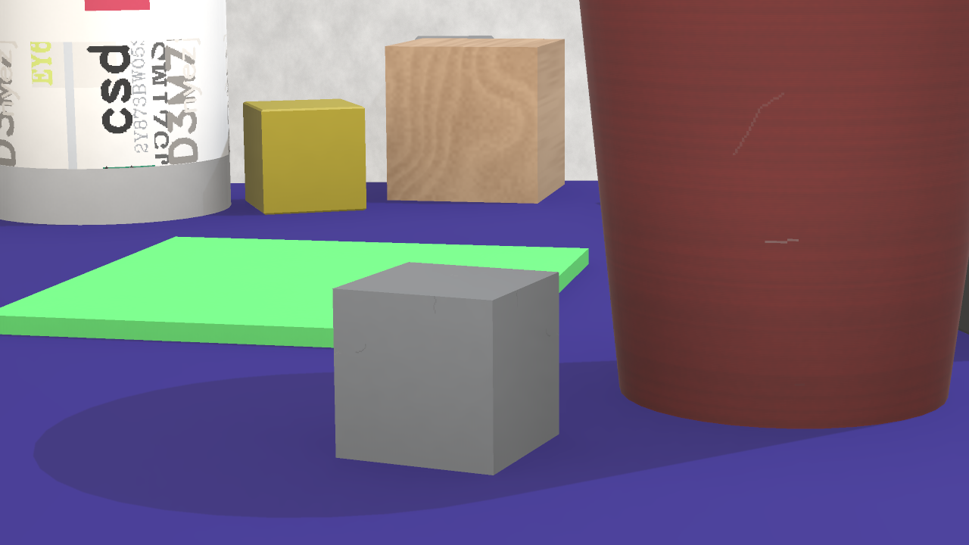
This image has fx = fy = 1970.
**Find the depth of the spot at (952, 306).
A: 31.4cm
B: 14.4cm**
A: 31.4cm

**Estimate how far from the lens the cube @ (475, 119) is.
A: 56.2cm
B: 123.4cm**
A: 56.2cm

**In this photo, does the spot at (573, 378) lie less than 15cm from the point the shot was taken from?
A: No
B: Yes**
A: No

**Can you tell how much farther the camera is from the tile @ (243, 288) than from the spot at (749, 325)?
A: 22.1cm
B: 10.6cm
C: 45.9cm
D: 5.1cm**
B: 10.6cm

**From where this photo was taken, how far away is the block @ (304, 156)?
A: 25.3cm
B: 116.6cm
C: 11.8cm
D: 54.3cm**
D: 54.3cm

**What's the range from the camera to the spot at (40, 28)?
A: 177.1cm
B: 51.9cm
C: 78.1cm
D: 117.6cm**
B: 51.9cm

